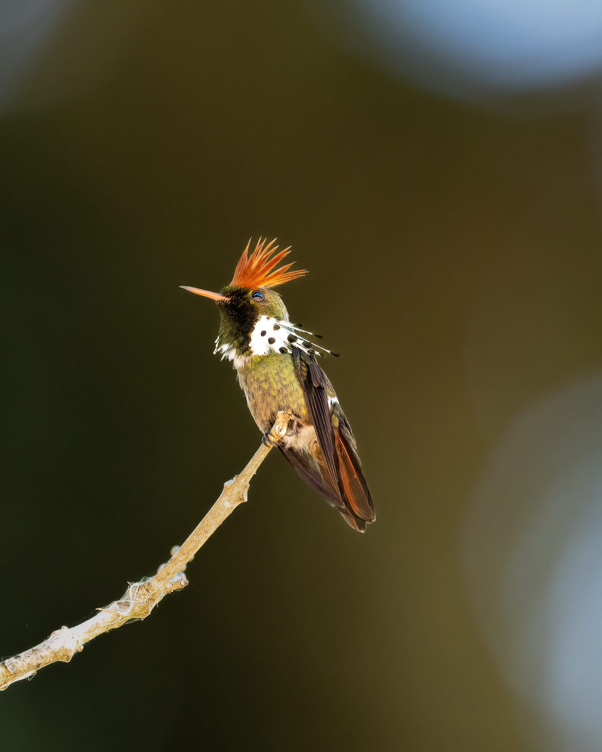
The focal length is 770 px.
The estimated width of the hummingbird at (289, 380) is 2.3 centimetres.
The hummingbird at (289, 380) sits 17.5 centimetres from the camera.
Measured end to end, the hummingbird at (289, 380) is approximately 6.7 centimetres.
